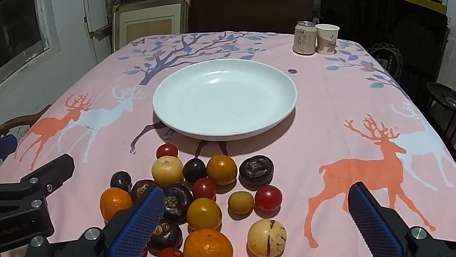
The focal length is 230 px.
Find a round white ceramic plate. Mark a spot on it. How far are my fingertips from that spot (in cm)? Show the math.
Where the fingertips would meet: pixel (259, 184), depth: about 12.9 cm
Round white ceramic plate: pixel (225, 100), depth: about 42.4 cm
Ahead = object depth - fingertip depth = 42.4 - 12.9 = 29.5 cm
Right of the fingertips: about -6.2 cm
Down from the fingertips: about -7.5 cm
Straight-line distance = sqrt(ahead^2 + right^2 + down^2) = sqrt(29.5^2 + (-6.2)^2 + (-7.5)^2) = 31.1 cm
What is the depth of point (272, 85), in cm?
45.8
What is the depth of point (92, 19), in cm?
123.0
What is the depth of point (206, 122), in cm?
36.8
